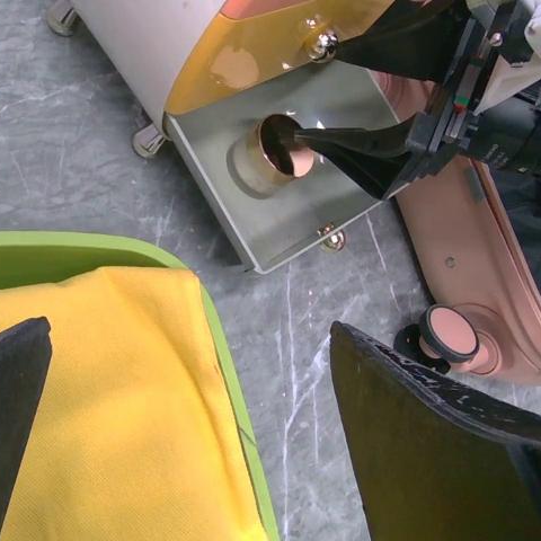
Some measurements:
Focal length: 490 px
<question>gap between jaw tips and the yellow cloth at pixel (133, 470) (inches)? Format: JSON</question>
<answer>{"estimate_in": 5.1}</answer>
